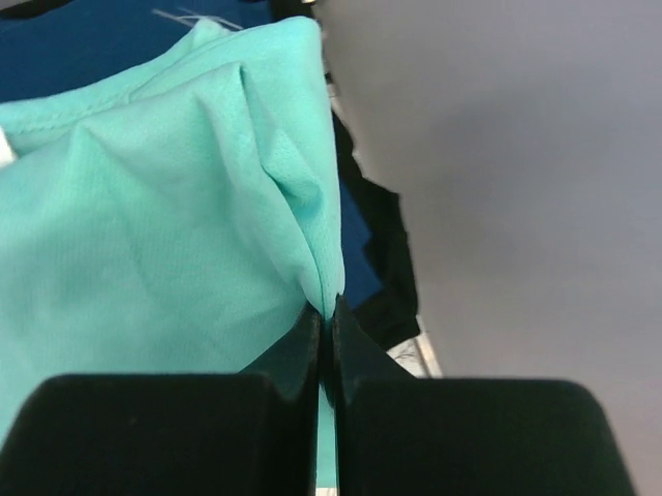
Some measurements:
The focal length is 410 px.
(1) In this picture, how far from the camera is the cloth at pixel x=175, y=207? (Unit: meters)
Solution: Looks like 0.163 m.
(2) From where this photo was taken, how far away is the point at x=44, y=37? (Unit: meters)
Solution: Estimated at 0.171 m.
(3) The point at x=125, y=131 is less than 0.3 m from camera, true? (yes/no)
Solution: yes
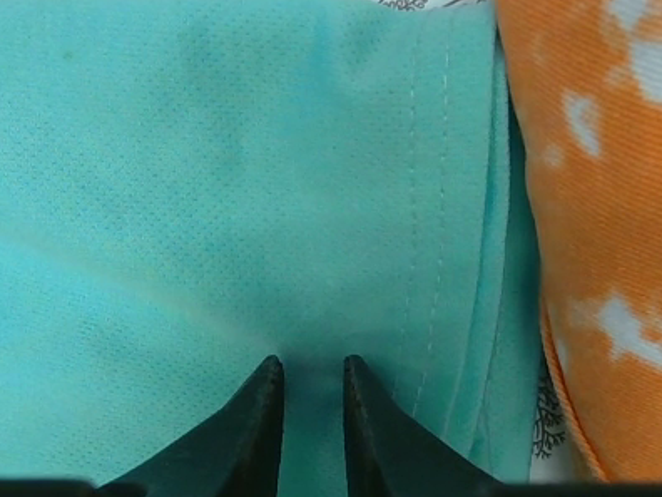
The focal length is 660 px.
(4) In this picture, how far from the camera is the teal cloth at pixel x=32, y=215? (Unit: meters)
Solution: Looks like 0.148 m.
(5) From where this photo was taken, how far away is the point at x=141, y=330? (Unit: meters)
Solution: Estimated at 0.154 m.
(6) The point at x=296, y=40 is less than 0.072 m from camera, true? (yes/no)
Solution: no
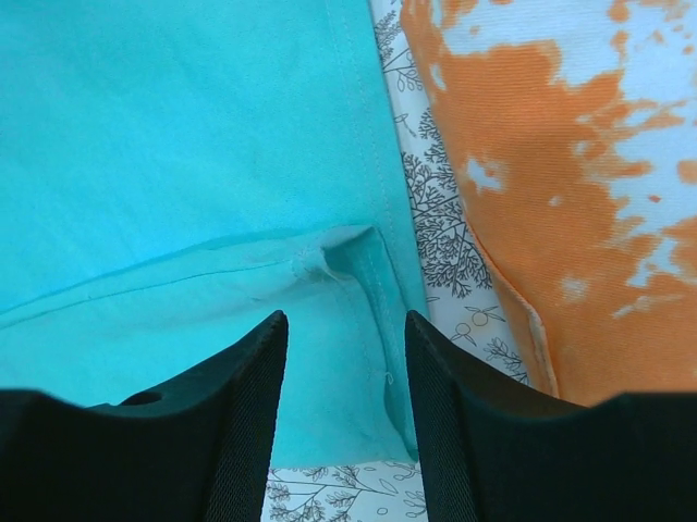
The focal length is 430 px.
(7) In this picture, how far from the camera is the teal shirt at pixel x=185, y=143? (Unit: meters)
Solution: Looks like 0.211 m.
(8) From where this photo was taken, how far away is the point at x=304, y=268? (Unit: meters)
Solution: Estimated at 0.188 m.
(9) The point at x=563, y=327 is less than 0.07 m from camera, true? (yes/no)
Solution: no
